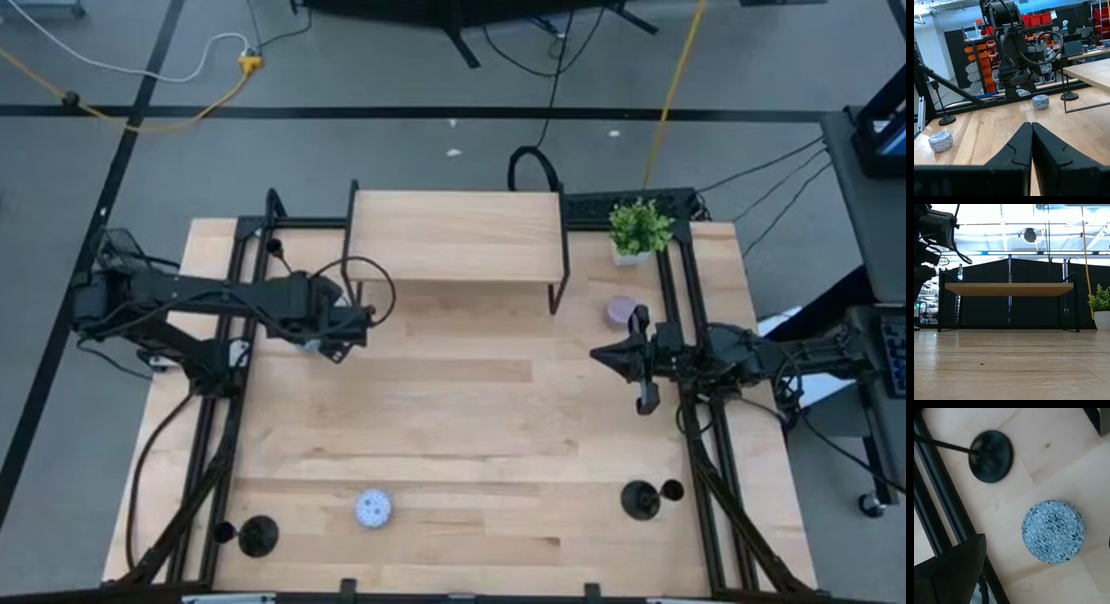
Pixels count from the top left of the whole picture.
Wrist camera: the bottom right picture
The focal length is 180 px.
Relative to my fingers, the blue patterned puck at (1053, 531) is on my right.
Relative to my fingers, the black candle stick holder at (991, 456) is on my left.
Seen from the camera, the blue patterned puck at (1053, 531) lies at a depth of 181 millimetres.
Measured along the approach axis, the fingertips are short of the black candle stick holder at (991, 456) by 150 millimetres.
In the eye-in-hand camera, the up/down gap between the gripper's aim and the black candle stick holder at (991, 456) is 40 millimetres up.
